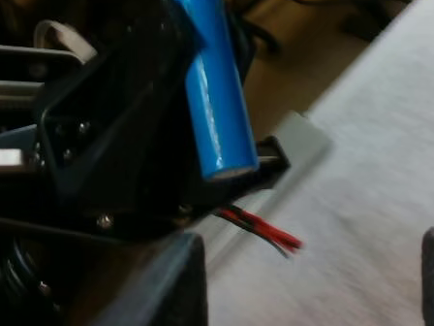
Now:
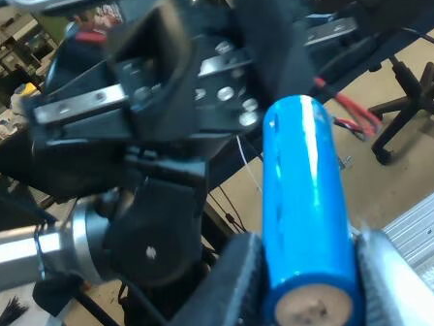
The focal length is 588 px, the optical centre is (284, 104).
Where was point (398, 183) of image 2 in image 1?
hidden
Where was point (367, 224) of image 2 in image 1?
hidden
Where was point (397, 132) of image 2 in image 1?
hidden
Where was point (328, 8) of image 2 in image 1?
out of view
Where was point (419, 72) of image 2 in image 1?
out of view
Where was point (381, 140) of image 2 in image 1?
hidden
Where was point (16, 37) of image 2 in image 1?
out of view
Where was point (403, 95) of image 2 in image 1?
hidden
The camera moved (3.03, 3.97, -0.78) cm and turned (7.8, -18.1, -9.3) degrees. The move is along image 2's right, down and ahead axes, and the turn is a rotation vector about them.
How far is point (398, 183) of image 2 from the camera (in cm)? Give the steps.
Match in image 1: hidden, so can't triangulate
Depth ≈ 225.6 cm
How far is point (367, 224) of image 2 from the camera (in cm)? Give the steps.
Match in image 1: hidden, so can't triangulate
Depth ≈ 216.3 cm
